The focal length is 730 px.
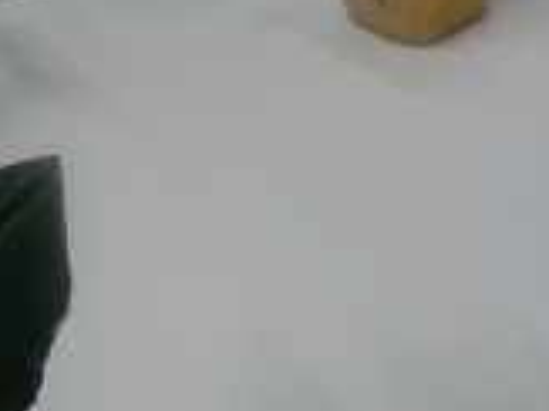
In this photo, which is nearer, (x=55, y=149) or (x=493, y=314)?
(x=493, y=314)

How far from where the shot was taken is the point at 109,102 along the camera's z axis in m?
0.41

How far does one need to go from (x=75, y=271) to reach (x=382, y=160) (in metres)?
0.14

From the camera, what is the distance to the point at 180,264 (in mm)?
302

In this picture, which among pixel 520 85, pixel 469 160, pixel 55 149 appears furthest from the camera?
pixel 55 149

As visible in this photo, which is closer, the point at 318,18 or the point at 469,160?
the point at 469,160

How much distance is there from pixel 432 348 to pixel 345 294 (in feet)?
0.13

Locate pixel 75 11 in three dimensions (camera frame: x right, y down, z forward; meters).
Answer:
(-0.144, -0.140, 0.523)

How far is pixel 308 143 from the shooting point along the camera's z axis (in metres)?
0.35

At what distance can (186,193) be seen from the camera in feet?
1.10

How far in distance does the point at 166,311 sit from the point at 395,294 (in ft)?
0.28

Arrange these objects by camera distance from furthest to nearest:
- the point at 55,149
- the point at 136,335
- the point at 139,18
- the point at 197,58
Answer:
the point at 139,18 > the point at 197,58 > the point at 55,149 > the point at 136,335

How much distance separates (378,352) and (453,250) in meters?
0.05

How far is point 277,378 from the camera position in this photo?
0.819ft

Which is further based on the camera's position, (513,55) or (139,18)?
(139,18)

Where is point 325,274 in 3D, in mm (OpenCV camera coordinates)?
(19, 26, 282)

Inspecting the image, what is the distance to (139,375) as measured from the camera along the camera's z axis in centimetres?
26.2

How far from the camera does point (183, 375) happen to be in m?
0.26

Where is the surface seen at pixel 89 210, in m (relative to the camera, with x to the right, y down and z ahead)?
(-0.086, 0.002, 0.341)

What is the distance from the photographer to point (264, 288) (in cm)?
28.3

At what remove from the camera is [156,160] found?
36.1 centimetres

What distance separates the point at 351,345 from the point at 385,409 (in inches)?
1.09

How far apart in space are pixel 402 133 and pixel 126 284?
142mm
